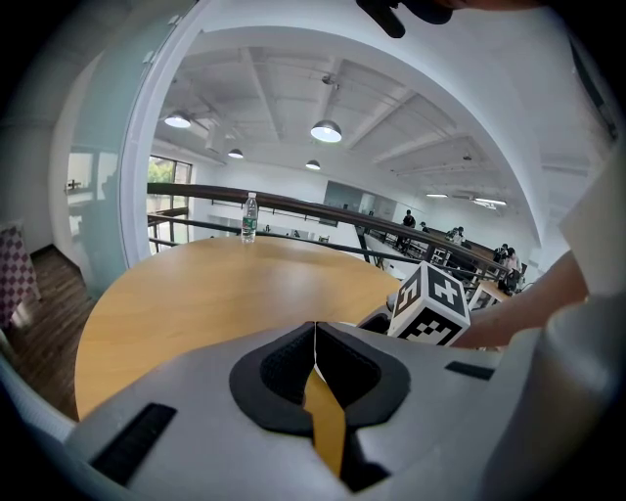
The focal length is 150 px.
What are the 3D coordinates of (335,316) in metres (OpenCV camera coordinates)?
(0.051, 0.160, 0.331)

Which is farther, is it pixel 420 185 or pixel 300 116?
pixel 420 185

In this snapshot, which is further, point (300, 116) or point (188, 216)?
point (188, 216)

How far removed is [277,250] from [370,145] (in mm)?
6024

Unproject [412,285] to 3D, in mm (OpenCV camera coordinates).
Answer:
(114, 42, 150)

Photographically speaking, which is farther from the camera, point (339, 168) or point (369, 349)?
point (339, 168)

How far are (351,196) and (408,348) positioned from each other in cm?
669.9

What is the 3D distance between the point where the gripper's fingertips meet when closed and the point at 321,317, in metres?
0.234

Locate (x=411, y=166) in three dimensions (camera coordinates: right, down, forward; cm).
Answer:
(398.5, -338.1, 492.0)

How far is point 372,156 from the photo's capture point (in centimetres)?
543.2

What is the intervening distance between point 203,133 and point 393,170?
7189mm

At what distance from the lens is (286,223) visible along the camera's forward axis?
5.498 metres

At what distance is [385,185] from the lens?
5995 millimetres

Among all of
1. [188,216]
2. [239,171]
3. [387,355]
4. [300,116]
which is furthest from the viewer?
[239,171]

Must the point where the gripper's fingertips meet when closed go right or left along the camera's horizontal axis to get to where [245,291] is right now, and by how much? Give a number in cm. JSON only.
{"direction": "left", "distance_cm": 17.9}

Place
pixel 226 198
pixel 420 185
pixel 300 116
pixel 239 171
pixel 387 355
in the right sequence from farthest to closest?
pixel 420 185 → pixel 239 171 → pixel 300 116 → pixel 226 198 → pixel 387 355

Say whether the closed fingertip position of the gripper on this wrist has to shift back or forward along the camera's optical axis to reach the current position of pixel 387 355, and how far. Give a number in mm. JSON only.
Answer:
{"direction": "back", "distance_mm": 55}

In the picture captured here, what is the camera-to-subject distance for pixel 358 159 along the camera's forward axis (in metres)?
5.550

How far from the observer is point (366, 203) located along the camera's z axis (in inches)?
246.13

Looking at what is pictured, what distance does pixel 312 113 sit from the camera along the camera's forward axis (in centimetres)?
341.1

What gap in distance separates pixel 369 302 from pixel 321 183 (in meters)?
6.166

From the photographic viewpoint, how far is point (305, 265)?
0.563 metres

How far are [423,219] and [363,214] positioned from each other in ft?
26.427

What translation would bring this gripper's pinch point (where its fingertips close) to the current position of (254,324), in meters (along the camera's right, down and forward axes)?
(-0.123, 0.094, 0.150)

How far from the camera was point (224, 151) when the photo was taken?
495.2 cm

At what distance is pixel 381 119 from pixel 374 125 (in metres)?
0.419

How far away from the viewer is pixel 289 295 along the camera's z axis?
37.4 cm
